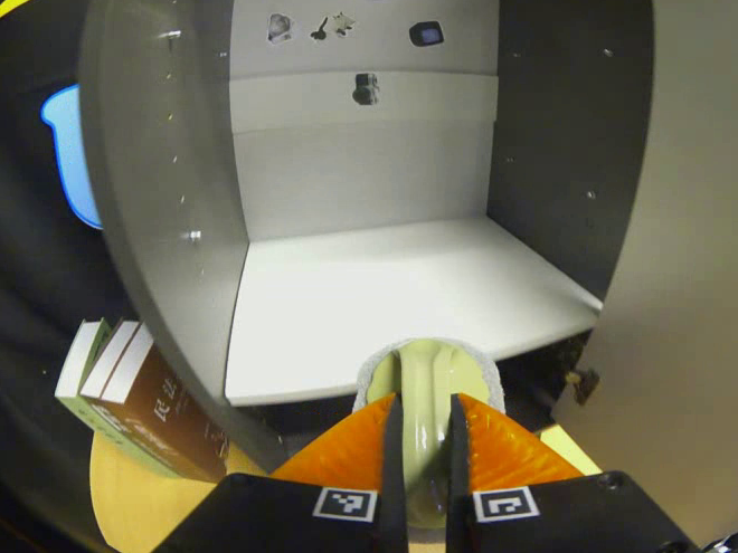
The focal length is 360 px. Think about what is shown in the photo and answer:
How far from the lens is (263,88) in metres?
0.371

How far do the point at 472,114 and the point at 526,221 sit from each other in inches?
7.55

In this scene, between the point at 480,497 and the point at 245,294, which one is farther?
the point at 245,294

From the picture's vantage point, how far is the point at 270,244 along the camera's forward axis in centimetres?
47.9

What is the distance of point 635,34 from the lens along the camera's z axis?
168 mm

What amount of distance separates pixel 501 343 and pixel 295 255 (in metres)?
0.277

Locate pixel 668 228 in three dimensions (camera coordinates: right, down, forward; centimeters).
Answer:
(22.5, -3.4, 20.0)

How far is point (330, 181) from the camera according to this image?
46.1 centimetres

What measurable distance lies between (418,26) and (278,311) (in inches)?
17.10

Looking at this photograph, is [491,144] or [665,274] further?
[491,144]

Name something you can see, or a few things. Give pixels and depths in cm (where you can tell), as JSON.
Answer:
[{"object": "books", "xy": [142, 400]}, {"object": "cabinet", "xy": [159, 160], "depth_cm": 18.2}]

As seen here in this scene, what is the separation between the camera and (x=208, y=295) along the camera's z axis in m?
0.269

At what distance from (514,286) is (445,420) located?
26.2 cm

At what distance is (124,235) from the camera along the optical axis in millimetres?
144

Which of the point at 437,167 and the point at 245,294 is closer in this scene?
the point at 245,294

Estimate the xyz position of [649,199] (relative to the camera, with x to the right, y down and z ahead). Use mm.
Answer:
(220, -63, 213)

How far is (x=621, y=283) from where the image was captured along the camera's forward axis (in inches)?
10.27

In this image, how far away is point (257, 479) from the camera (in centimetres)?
7.8
